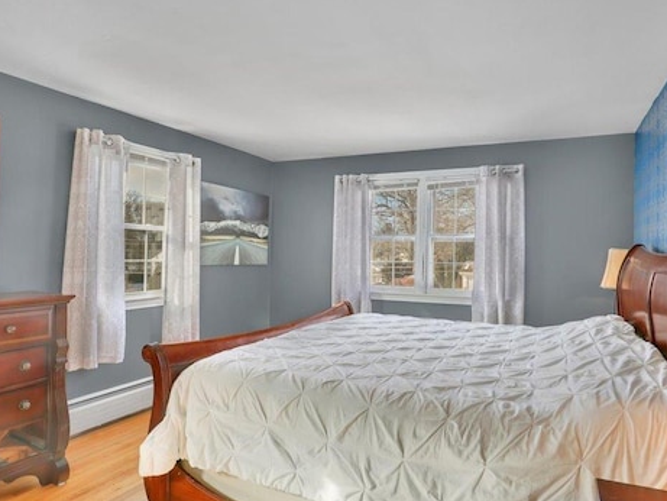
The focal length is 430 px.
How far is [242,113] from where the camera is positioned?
3.52 meters

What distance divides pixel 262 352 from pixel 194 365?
0.31 m

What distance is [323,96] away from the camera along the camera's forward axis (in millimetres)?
3069

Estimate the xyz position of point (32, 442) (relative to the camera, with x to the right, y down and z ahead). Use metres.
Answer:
(-1.69, 1.09, 2.59)

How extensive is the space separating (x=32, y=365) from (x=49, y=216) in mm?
1123

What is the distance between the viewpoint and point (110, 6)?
81.1 inches

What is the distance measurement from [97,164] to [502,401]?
318 cm

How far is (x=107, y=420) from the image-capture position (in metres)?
3.43

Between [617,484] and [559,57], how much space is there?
2136mm

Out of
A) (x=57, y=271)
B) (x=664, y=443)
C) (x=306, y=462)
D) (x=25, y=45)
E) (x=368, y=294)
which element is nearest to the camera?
(x=664, y=443)

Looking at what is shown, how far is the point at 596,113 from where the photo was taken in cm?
317

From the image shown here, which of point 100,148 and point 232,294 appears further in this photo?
point 232,294

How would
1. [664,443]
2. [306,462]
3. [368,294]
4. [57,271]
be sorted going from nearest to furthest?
1. [664,443]
2. [306,462]
3. [57,271]
4. [368,294]

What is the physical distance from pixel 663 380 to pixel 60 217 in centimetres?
362

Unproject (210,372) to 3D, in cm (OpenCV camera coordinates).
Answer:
(-52, 52, 189)

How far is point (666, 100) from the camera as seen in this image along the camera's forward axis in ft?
8.31

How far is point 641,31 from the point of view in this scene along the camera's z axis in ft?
6.61

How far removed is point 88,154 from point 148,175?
0.58m

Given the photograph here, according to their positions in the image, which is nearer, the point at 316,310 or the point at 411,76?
the point at 411,76

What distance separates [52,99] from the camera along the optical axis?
3188 mm

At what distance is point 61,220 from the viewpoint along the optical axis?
3.24 meters

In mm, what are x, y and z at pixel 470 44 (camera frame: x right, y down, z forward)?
(719, -1071, 2226)

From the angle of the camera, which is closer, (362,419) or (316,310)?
(362,419)
